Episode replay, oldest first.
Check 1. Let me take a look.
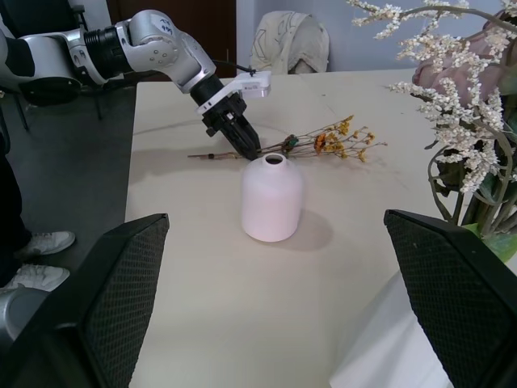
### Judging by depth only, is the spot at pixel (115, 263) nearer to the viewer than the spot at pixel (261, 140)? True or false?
true

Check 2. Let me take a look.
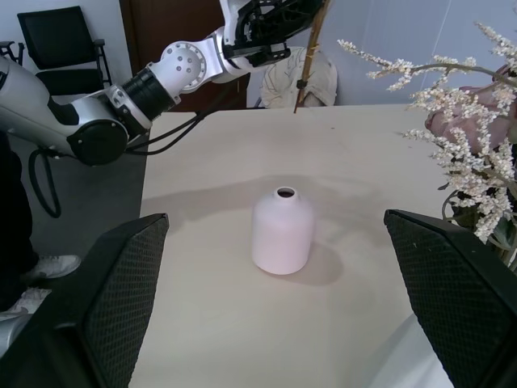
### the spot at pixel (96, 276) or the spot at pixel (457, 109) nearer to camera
Going with the spot at pixel (96, 276).

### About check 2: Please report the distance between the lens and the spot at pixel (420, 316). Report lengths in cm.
I'd say 8 cm.

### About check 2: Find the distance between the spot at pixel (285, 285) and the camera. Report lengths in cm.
Depth: 37 cm.

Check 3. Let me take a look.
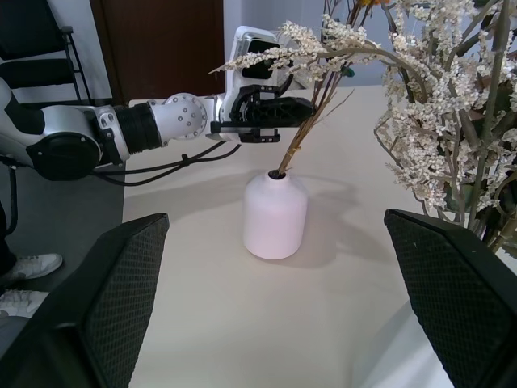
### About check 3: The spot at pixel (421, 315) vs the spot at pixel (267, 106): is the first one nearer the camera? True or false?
true

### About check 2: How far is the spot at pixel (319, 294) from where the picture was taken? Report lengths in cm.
It's about 36 cm away.

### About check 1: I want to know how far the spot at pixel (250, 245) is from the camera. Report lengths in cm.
38 cm.

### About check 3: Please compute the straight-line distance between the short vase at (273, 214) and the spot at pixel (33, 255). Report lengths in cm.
About 125 cm.

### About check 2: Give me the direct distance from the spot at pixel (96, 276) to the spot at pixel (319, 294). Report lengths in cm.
They're about 34 cm apart.

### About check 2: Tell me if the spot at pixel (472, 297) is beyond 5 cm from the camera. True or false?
true

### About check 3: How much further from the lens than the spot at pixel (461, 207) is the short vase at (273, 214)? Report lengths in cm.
19 cm more distance.

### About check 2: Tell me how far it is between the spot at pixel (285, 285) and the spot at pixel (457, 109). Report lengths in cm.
Best guess: 28 cm.

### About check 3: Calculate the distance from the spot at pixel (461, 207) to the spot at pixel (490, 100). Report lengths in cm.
Just about 5 cm.

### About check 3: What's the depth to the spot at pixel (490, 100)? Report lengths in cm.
It's 14 cm away.

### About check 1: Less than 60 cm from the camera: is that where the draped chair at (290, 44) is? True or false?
false

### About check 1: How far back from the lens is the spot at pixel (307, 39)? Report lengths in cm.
118 cm.

